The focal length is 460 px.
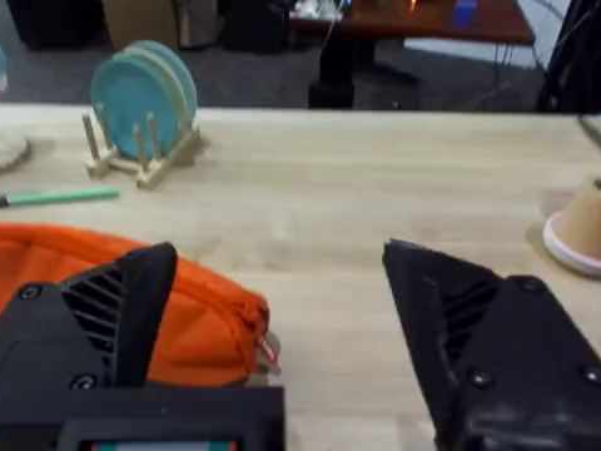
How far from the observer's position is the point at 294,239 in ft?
1.50

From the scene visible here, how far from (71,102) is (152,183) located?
2.40 metres

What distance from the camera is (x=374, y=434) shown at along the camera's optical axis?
317 millimetres

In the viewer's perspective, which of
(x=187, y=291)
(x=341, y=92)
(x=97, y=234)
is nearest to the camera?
(x=187, y=291)

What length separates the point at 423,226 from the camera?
18.91 inches

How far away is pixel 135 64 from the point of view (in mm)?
482

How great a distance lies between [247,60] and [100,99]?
269.7 centimetres

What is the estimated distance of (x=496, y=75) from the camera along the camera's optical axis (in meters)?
2.90

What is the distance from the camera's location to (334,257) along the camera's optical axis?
0.44 metres

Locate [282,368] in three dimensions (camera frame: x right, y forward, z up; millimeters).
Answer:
(-14, 350, -109)

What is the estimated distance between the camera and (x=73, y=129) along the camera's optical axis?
23.64 inches

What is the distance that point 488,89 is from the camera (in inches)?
108.09

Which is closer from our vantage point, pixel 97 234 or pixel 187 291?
pixel 187 291

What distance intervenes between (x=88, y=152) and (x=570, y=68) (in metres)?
2.29

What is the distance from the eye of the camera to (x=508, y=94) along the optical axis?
2726 millimetres

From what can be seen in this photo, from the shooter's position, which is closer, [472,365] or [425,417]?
[472,365]

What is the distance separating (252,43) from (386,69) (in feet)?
3.09

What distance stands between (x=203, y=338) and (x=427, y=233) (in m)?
0.27

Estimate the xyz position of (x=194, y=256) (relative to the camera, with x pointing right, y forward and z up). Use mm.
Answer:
(-101, 434, -29)

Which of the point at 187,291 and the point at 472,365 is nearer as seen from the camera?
the point at 472,365

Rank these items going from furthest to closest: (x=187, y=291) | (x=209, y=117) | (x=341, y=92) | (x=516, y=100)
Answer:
(x=516, y=100)
(x=341, y=92)
(x=209, y=117)
(x=187, y=291)

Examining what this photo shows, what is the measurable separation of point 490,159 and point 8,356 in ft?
1.86

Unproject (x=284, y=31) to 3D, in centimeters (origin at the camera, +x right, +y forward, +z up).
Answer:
(-10.9, 313.0, 133.3)
